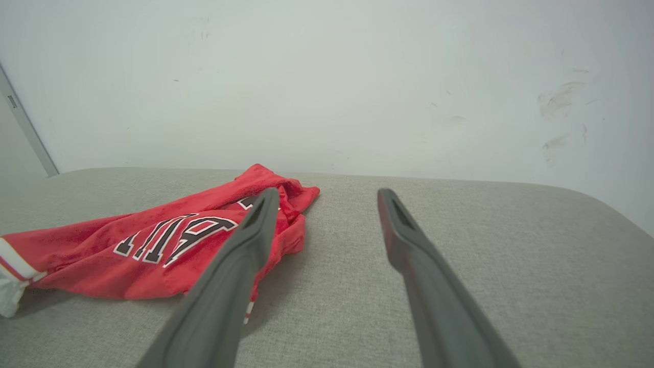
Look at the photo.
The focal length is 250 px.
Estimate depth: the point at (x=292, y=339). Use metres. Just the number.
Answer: 0.188
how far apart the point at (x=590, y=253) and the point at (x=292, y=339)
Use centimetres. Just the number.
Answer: 32.2
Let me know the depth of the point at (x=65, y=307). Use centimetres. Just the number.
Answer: 21.5
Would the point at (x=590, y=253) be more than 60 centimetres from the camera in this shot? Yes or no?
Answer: No.
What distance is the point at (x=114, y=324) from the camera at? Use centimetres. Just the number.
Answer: 20.1
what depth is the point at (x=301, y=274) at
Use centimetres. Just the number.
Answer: 23.9
